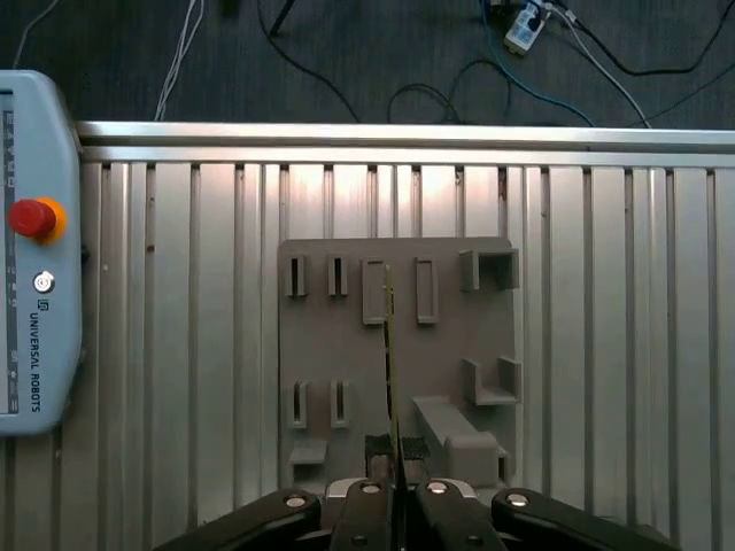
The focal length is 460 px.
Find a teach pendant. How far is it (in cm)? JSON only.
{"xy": [35, 264], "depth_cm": 36.1}
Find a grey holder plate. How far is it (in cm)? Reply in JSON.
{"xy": [346, 346], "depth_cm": 40.1}
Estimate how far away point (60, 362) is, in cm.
36.1
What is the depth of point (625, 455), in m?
0.413
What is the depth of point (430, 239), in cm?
40.6
